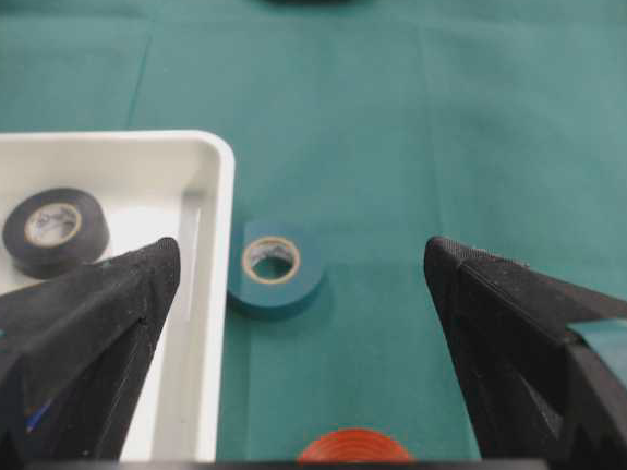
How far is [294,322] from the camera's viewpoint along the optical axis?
1.464ft

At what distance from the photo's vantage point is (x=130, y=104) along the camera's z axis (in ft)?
1.85

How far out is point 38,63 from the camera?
0.59 meters

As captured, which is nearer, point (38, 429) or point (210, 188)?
point (38, 429)

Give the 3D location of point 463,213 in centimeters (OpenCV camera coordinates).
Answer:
(10.8, -1.6, 50.0)

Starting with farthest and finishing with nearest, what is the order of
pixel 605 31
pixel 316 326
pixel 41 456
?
pixel 605 31 > pixel 316 326 > pixel 41 456

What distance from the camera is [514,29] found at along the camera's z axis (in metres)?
0.63

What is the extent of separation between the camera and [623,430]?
8.9 centimetres

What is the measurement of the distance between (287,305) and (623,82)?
0.36 m

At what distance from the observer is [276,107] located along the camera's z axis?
56.3 centimetres

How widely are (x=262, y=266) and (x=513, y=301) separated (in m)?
0.36

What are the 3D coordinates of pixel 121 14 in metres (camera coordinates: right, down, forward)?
(-0.178, -0.204, 0.636)

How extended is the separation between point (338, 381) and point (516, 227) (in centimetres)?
17.4

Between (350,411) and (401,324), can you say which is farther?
(401,324)

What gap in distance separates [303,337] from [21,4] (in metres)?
0.44

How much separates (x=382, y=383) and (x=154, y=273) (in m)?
0.29

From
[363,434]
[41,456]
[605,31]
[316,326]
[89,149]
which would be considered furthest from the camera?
[605,31]

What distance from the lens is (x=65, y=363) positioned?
107 mm

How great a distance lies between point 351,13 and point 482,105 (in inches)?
6.26

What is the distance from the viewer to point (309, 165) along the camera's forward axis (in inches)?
20.73

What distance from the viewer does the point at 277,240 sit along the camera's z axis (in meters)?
0.46

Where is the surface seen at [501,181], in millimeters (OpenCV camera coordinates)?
(139, -40, 518)
